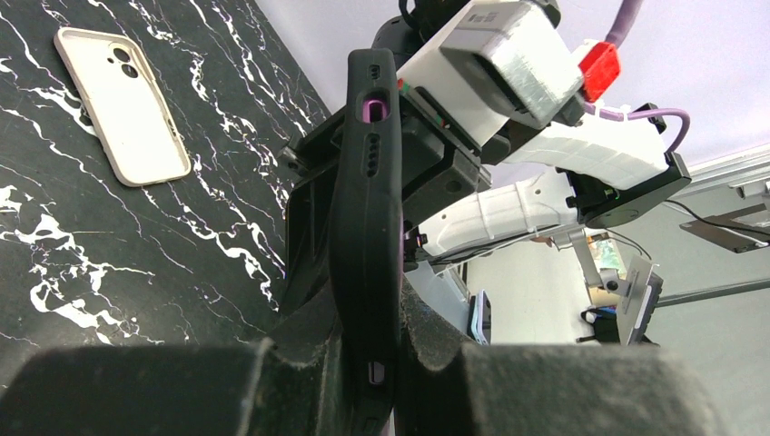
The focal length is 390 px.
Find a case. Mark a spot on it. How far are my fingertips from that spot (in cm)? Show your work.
Where the fingertips would meet: at (371, 268), depth: about 14.9 cm
Case: at (366, 210), depth: about 6.9 cm
Ahead = object depth - fingertip depth = 6.9 - 14.9 = -8.0 cm
Right of the fingertips: about 0.0 cm
Down from the fingertips: about -2.0 cm
Distance = sqrt(ahead^2 + right^2 + down^2) = sqrt((-8.0)^2 + 0.0^2 + (-2.0)^2) = 8.2 cm
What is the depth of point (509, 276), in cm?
308.8
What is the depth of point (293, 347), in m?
0.07
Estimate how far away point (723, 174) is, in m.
0.69
